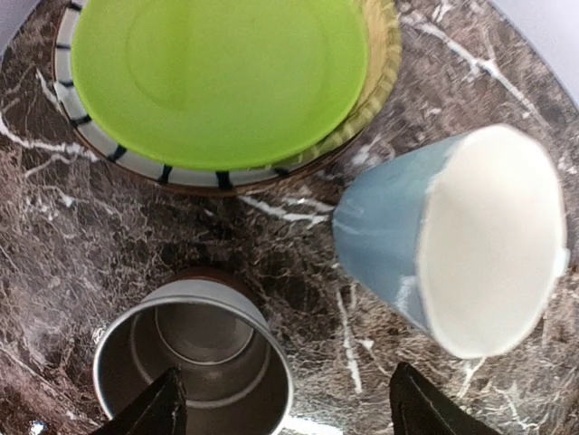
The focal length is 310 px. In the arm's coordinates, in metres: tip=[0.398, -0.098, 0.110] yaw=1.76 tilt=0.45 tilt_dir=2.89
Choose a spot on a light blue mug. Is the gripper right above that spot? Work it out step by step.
Light blue mug: at (432, 227)
Going straight down, the gripper lands at: (283, 368)
Offset right in the image: about 0.039 m
Offset up in the image: about 0.051 m
Image right, in the arm's axes = (cos(yaw), sin(yaw)) = (cos(1.76), sin(1.76)) = (-0.188, 0.982)
Image up, in the arm's axes = (-sin(yaw), cos(yaw)) = (-0.982, -0.188)
Move = offset right * image right + offset up * image up = 0.039 * (-0.188, 0.982) + 0.051 * (-0.982, -0.188) = (-0.057, 0.029) m
New position = tip + move = (0.398, -0.098) + (-0.057, 0.029) = (0.341, -0.069) m
Distance to move = sqrt((-0.057)^2 + 0.029^2) = 0.064 m
Lined up (within 0.02 m)? 0.064 >= 0.02, so no
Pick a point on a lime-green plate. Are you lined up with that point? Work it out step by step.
Lime-green plate: at (204, 85)
Going straight down, the gripper lands at: (283, 368)
Offset right in the image: about -0.028 m
Offset up in the image: about 0.118 m
Image right, in the arm's axes = (cos(yaw), sin(yaw)) = (cos(1.76), sin(1.76)) = (-0.188, 0.982)
Image up, in the arm's axes = (-sin(yaw), cos(yaw)) = (-0.982, -0.188)
Move = offset right * image right + offset up * image up = -0.028 * (-0.188, 0.982) + 0.118 * (-0.982, -0.188) = (-0.111, -0.050) m
New position = tip + move = (0.398, -0.098) + (-0.111, -0.050) = (0.287, -0.148) m
Distance to move = sqrt((-0.111)^2 + (-0.050)^2) = 0.122 m
Lined up (within 0.02 m)? 0.122 >= 0.02, so no
